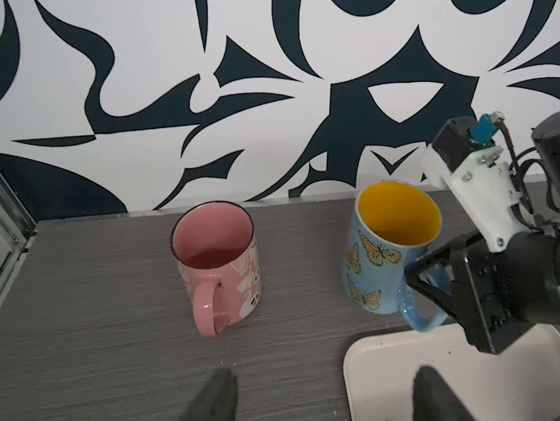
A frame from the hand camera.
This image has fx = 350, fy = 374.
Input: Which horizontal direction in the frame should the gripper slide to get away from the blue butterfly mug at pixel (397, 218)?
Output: left
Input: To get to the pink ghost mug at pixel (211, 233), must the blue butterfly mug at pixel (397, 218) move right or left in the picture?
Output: left
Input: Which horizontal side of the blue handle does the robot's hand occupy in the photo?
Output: left
